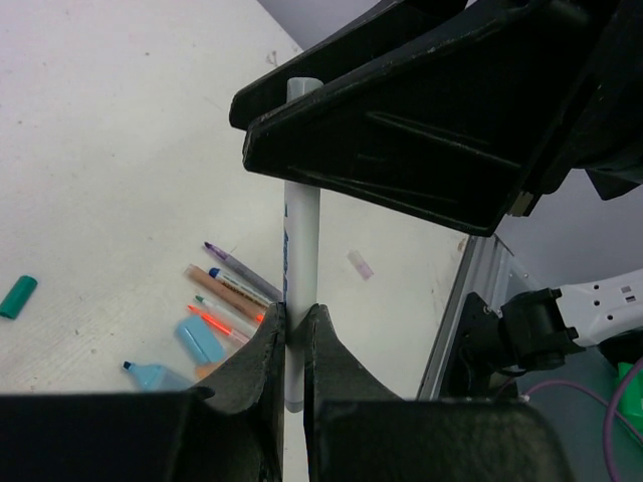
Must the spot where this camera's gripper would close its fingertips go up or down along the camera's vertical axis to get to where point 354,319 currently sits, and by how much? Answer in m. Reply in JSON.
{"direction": "down", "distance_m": 0.065}

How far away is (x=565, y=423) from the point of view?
2.027 feet

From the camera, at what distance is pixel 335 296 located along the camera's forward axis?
0.462 metres

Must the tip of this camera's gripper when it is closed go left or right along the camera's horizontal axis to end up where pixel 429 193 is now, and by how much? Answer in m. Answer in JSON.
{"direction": "right", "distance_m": 0.039}

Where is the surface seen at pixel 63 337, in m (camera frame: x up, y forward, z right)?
(-0.070, 0.287, -0.195)

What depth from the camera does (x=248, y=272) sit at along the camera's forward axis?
396mm

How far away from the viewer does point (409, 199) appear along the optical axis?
0.120m

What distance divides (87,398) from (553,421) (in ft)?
2.385

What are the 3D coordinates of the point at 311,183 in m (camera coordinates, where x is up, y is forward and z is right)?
(0.018, 0.114, -0.005)

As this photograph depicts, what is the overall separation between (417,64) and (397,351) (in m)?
0.427

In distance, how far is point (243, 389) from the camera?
0.073 m

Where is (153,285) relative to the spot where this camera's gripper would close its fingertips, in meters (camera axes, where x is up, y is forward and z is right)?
(-0.012, 0.194, -0.145)

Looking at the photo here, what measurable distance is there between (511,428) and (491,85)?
95mm

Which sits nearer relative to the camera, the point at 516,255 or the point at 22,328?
the point at 22,328

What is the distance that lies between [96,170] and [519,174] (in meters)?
0.368

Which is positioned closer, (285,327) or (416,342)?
(285,327)

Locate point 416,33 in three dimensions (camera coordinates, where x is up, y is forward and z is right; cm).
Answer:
(7.6, 14.0, 3.2)

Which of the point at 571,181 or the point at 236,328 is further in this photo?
the point at 571,181

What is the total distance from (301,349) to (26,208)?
32.3 cm

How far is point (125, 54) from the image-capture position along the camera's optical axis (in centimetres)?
44.0

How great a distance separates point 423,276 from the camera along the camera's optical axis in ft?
1.910

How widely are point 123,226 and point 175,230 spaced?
46 mm

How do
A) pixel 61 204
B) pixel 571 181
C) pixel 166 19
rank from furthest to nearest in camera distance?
pixel 571 181
pixel 166 19
pixel 61 204

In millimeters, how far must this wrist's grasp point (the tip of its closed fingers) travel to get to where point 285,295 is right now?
13

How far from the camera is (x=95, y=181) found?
35.4 centimetres

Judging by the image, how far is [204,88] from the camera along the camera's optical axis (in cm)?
49.0

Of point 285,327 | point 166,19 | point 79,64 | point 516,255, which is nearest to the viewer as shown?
point 285,327
